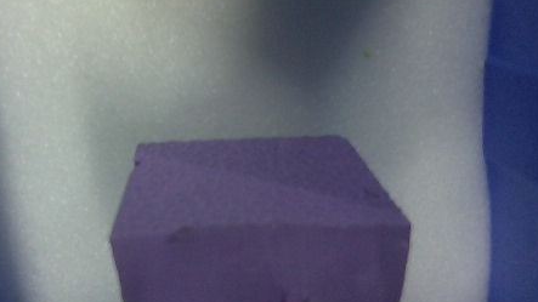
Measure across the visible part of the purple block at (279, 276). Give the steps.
Physical size ≈ 5.7 cm
Opposite edges: (118, 276), (403, 276)
Size in pixels = 403 - 118 = 285 px
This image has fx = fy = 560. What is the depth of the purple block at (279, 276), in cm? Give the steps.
Depth = focal length * physical size / size in pixels = 560 * 5.7 / 285 = 11.2 cm
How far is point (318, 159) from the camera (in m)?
0.137
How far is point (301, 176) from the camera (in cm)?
12.9
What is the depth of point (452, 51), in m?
0.169
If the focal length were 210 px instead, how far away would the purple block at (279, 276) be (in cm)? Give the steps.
Depth = focal length * physical size / size in pixels = 210 * 5.7 / 285 = 4.2 cm
